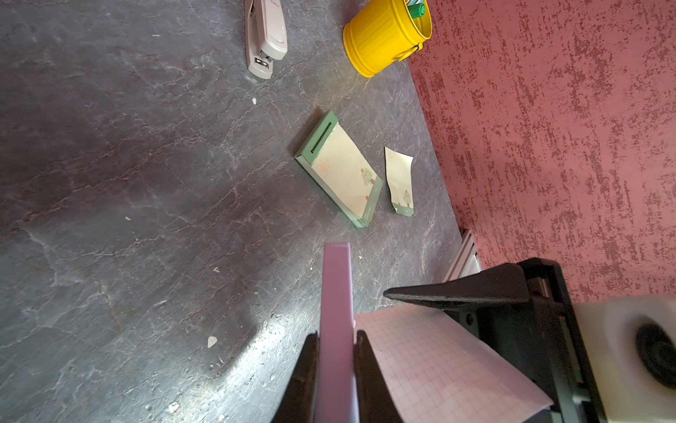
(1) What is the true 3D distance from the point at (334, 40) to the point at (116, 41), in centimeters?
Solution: 30.1
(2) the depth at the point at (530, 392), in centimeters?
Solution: 11.9
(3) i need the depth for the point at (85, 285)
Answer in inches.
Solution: 6.7
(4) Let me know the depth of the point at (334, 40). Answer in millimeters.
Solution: 398
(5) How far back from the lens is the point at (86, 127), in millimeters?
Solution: 181
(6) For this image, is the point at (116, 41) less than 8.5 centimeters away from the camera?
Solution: no
